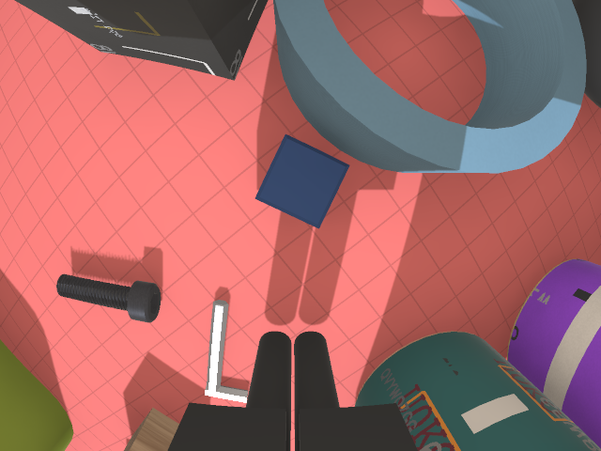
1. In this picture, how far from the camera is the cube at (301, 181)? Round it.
About 0.09 m.
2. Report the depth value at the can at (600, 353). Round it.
That's 0.07 m.
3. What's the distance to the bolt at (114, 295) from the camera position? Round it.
Close to 0.11 m.
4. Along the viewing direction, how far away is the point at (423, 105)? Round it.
The camera is 0.11 m from the point at (423, 105).
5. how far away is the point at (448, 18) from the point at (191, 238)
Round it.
I'd say 0.14 m.
